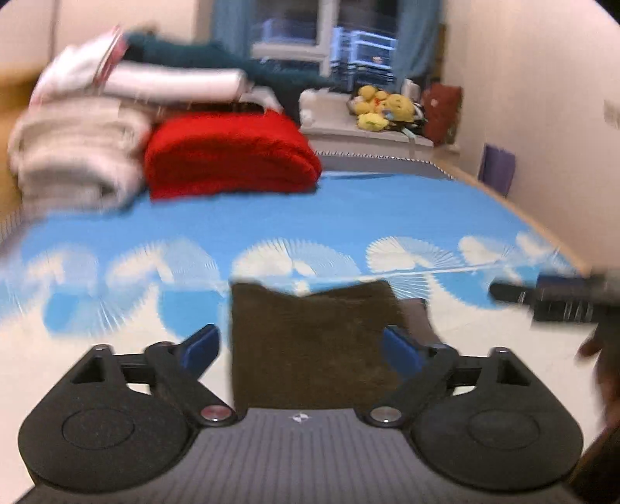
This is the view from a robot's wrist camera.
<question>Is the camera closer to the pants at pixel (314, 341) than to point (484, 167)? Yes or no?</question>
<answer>yes</answer>
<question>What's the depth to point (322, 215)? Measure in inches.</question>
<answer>32.6</answer>
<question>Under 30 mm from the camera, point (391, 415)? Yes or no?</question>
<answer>no</answer>
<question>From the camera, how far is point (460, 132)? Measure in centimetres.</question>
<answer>139.3</answer>
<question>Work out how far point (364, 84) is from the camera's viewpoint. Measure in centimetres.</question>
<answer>192.3</answer>
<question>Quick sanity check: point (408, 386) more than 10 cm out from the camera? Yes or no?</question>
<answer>no</answer>
